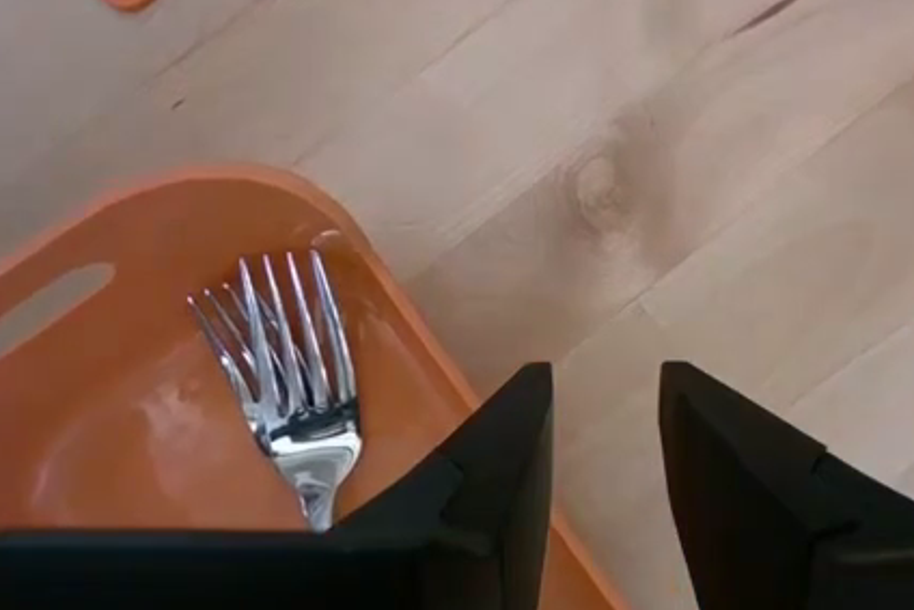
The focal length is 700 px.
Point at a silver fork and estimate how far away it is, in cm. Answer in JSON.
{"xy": [289, 380], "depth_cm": 19.7}
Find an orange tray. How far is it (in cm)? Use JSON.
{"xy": [85, 434], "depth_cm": 19.9}
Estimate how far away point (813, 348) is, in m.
0.218
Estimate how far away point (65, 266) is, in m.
0.138
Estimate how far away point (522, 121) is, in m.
0.213
